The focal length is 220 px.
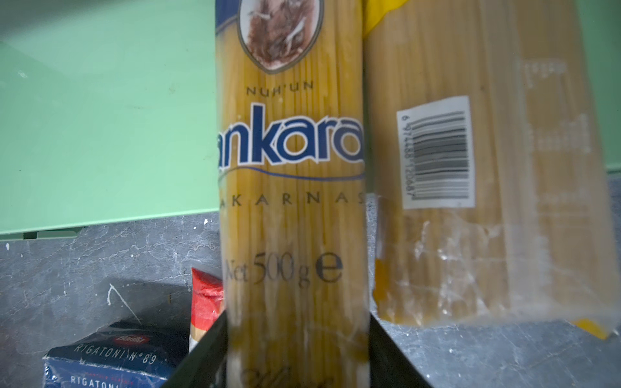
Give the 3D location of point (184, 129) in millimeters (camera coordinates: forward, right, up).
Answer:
(141, -73, 39)

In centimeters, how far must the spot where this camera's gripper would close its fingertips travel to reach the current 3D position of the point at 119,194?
13.7

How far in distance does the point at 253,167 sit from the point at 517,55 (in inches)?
4.15

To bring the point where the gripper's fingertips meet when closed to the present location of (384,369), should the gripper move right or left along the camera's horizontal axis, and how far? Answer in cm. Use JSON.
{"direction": "right", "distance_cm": 2.7}

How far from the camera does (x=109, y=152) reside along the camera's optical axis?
0.15 meters

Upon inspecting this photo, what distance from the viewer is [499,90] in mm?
81

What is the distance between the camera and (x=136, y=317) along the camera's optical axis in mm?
273

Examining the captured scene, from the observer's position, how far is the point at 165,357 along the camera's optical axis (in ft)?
0.65

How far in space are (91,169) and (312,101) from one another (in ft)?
0.55

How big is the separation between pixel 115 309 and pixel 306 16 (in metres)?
0.37

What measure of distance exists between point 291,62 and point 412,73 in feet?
0.16

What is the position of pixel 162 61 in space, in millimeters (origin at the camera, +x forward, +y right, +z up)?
(150, -93, 86)

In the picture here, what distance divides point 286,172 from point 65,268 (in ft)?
1.33

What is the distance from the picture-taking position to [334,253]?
0.232 ft

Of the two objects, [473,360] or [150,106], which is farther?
[473,360]

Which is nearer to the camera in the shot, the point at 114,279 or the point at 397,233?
the point at 397,233

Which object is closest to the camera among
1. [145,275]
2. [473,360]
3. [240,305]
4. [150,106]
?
[240,305]

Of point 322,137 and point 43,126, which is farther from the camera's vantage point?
point 43,126

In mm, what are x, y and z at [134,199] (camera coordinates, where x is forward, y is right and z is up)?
(142, -106, -3)

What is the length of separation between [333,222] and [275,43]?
0.205ft

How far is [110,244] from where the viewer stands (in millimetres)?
293

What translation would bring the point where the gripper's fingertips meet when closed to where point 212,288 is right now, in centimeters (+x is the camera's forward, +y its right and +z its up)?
(10.4, -7.7, -3.1)

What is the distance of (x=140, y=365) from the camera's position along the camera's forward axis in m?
0.19

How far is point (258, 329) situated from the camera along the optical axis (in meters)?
0.07

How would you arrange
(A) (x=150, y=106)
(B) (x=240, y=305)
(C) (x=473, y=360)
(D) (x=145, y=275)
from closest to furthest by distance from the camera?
(B) (x=240, y=305)
(A) (x=150, y=106)
(C) (x=473, y=360)
(D) (x=145, y=275)

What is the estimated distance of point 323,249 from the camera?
0.07 m

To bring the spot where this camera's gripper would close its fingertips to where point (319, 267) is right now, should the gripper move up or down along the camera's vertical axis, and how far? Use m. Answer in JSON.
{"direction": "up", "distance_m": 0.028}
